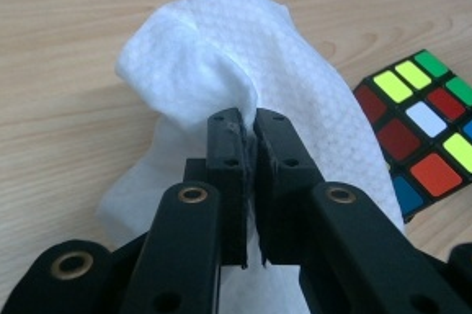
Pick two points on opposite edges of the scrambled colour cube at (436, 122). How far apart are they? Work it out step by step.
Physical size: about 6.1 cm
Opposite edges: (405, 60), (467, 184)
Size in the image = sqrt((467 - 405)^2 + (184 - 60)^2) = 139 px
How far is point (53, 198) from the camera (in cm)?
14.2
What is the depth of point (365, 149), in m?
0.112
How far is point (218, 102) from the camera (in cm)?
9.7
